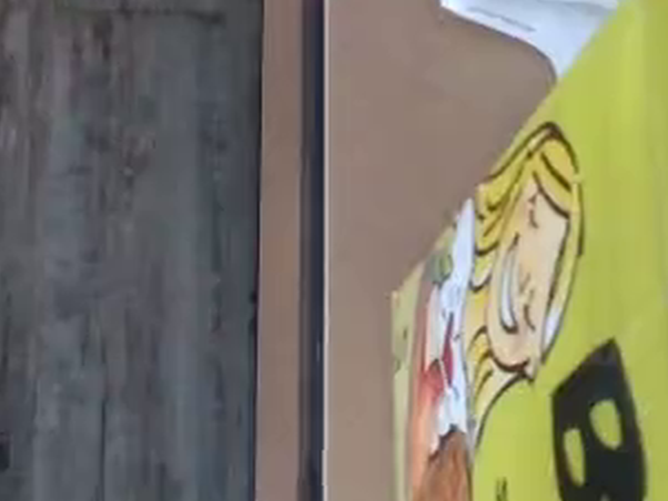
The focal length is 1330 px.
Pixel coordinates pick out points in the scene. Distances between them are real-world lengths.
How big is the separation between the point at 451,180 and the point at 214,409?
0.73m

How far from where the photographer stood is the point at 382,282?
0.30 m

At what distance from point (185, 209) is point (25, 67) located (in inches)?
6.69

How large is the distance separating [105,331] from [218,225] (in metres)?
0.12

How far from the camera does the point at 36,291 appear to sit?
3.361 ft

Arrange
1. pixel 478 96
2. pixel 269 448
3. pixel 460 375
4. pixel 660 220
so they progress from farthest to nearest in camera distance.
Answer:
pixel 269 448, pixel 478 96, pixel 460 375, pixel 660 220

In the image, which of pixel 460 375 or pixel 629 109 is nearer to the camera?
pixel 629 109

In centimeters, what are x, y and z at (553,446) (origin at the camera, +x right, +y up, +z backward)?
(2.7, -2.4, -16.6)

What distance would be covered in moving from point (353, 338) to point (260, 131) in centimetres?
79.6

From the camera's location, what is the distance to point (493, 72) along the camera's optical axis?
0.31m

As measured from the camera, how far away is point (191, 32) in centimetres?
109.7

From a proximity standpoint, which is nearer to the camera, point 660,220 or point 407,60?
point 660,220

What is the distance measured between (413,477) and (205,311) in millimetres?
790

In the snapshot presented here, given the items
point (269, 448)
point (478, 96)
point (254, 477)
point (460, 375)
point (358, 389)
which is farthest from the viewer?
point (254, 477)

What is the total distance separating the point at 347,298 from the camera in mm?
294

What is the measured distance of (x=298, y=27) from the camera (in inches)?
40.18

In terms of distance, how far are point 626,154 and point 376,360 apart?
14.9 cm

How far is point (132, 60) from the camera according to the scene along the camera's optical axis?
3.561 ft

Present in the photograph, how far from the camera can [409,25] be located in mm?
314

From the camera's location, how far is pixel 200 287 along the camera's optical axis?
1036 mm

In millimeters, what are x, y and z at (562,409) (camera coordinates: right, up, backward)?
(28, -20, -164)

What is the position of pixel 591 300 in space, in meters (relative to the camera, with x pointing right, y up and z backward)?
(0.030, -0.006, -0.155)
